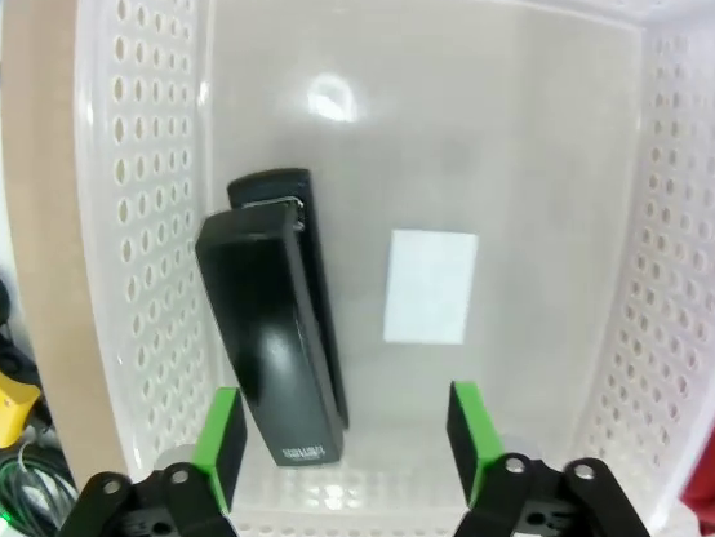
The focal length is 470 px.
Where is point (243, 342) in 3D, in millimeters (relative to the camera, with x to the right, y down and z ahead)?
(-36, 23, 144)

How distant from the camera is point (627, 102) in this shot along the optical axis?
171 mm

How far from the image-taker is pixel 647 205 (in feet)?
0.58

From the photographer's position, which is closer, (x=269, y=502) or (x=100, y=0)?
(x=100, y=0)

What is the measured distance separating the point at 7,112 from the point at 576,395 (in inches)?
12.36

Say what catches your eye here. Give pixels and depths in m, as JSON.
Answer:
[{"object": "pale square label", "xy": [430, 285], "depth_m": 0.197}]

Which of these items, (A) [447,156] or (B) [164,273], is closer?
(B) [164,273]

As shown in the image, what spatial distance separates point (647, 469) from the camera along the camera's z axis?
0.17m

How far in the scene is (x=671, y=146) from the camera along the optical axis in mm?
158

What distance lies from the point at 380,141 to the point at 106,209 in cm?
10.5

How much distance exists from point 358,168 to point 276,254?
0.219 ft

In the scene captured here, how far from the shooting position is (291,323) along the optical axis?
141 millimetres

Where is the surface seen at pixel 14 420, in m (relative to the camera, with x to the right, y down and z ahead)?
(-0.301, 0.134, 0.320)

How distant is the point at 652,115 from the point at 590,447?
165 mm

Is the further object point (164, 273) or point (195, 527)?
point (164, 273)

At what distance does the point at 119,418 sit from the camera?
5.17 inches

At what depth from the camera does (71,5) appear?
157mm

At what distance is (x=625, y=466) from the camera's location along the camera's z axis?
0.18 m
